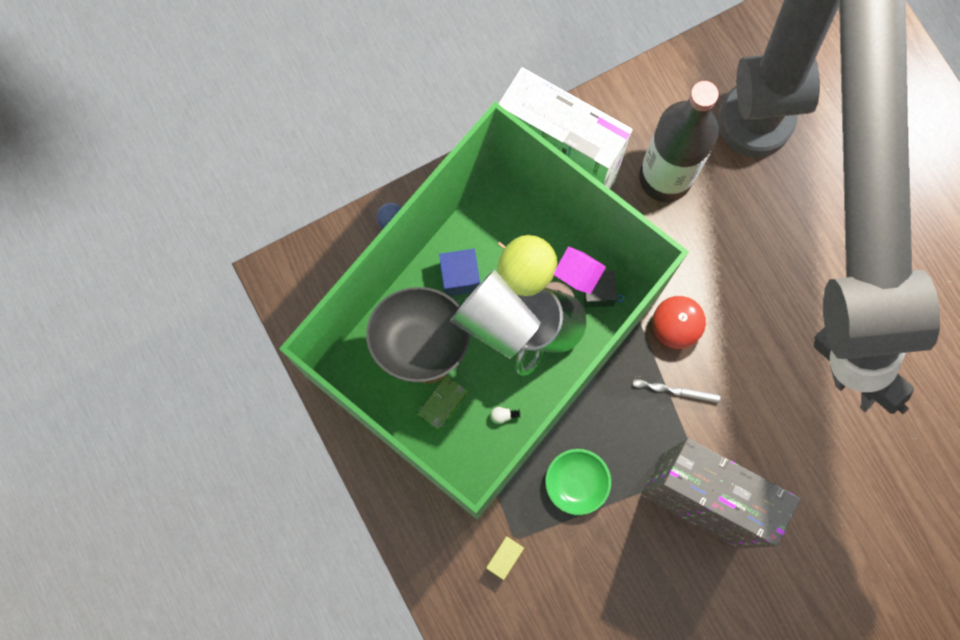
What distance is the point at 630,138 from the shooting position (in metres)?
1.682

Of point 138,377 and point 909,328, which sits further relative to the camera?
point 138,377

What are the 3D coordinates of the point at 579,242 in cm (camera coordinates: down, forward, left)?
(-10.7, 164.9, -13.8)

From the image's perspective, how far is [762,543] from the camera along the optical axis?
4.593 feet

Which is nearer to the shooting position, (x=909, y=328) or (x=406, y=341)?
(x=909, y=328)

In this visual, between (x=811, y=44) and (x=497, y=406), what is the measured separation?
608mm

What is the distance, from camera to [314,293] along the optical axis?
5.378 ft

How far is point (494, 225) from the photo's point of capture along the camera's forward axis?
165.4 cm

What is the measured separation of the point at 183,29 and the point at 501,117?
123.2 centimetres

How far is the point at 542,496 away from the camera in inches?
62.26

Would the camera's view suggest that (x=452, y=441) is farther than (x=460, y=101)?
No

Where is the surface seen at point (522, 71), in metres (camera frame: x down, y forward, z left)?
(-0.309, 1.484, -0.053)

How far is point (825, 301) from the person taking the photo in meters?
1.200

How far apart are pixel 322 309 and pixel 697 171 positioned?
1.721 ft

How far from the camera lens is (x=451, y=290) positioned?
1603 mm

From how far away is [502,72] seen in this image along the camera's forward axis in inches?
96.29

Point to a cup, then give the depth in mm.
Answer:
[497, 316], 1404 mm

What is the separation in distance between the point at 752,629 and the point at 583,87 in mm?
777
